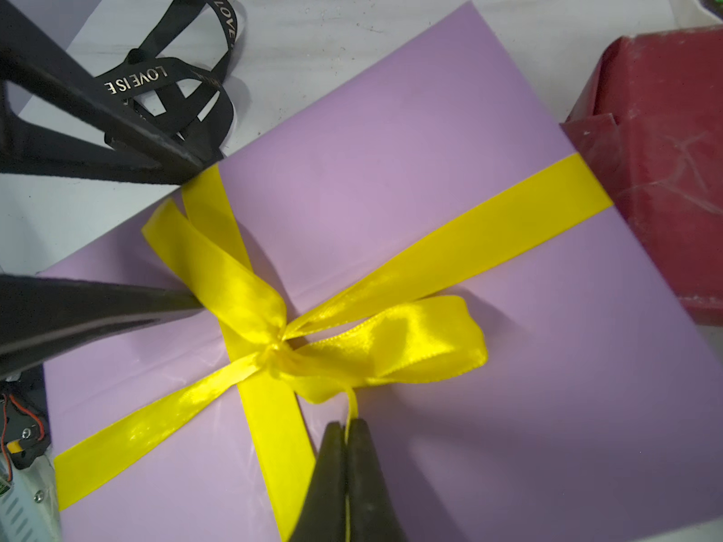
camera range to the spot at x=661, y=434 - 8.5 cm.
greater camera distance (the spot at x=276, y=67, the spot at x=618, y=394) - The spot at x=276, y=67.
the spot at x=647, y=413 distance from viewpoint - 8.6 cm.
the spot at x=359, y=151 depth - 11.3 cm.
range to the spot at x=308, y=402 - 10.2 cm.
